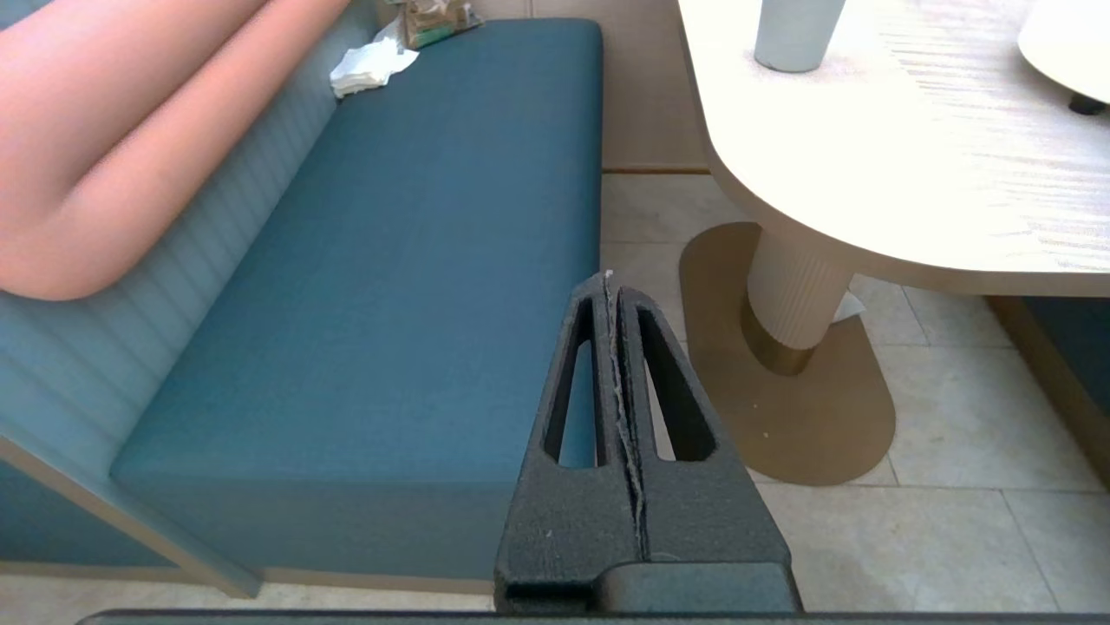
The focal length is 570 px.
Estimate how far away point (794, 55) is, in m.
0.480
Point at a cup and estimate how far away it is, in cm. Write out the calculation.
Location: (797, 35)
Endpoints: (758, 36), (832, 36)
Apparent size = 832 − 758 = 74 px
True size ≈ 6.0 cm
Distance = focal length × true size ÷ apparent size = 570 × 6.0 ÷ 74 = 46.2 cm
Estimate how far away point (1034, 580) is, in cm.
90.3
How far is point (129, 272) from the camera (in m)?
0.583
